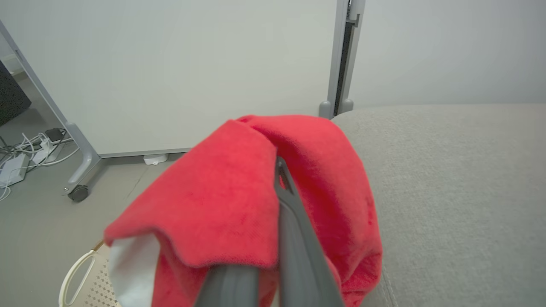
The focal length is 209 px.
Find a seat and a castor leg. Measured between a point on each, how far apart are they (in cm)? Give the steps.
Seat: pixel (448, 171), depth ≈ 27.8 cm
Castor leg: pixel (79, 191), depth ≈ 75.1 cm
Difference in the image plane ≈ 97.2 cm
Depth difference = 75.1 − 27.8 = 47.3 cm
Distance = √(difference in the image plane² + depth difference²) = √(97.2² + 47.3²) = 108.1 cm
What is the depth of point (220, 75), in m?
0.661
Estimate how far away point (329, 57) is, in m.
0.637
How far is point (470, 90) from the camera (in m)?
0.699
